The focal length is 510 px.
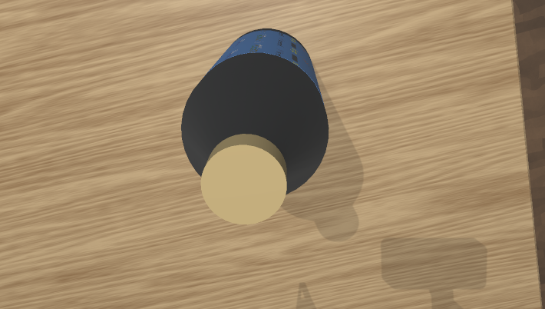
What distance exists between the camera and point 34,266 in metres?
0.44

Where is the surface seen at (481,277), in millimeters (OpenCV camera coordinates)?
(177, 104, 429)

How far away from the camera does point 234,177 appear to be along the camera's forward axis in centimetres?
17.8

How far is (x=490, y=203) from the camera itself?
407 mm

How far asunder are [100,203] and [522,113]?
337mm

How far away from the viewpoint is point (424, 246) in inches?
16.57

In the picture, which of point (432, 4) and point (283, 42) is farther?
point (432, 4)

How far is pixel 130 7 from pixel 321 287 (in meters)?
0.27

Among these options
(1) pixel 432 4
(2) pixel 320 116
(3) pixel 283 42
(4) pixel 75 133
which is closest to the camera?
(2) pixel 320 116

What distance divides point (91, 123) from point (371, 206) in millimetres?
228

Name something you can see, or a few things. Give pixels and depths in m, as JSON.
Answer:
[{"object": "bottle", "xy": [256, 110], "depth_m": 0.204}]

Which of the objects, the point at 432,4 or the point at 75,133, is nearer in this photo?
the point at 432,4

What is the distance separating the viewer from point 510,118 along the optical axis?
15.09 inches

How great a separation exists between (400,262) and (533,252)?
11.1 cm

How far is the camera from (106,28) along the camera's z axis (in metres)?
0.37

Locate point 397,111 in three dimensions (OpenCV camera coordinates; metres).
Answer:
(0.095, -0.033, 0.384)

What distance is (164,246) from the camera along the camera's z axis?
427 mm

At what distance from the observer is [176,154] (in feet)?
1.31
